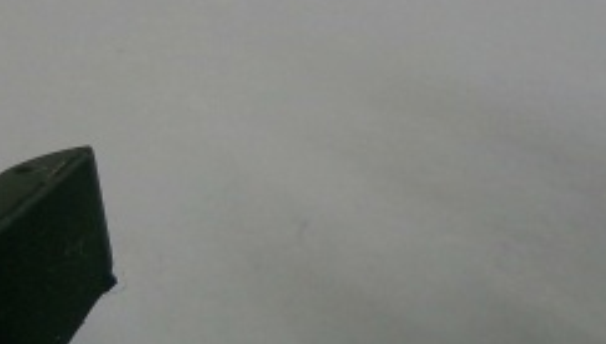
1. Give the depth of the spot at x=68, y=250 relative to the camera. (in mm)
approx. 77mm
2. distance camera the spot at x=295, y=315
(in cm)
approx. 13.0cm
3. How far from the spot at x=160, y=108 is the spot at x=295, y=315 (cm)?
approx. 8.5cm
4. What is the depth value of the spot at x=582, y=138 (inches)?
approx. 5.6in
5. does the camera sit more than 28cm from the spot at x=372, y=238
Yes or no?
no
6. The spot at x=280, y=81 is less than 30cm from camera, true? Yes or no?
yes
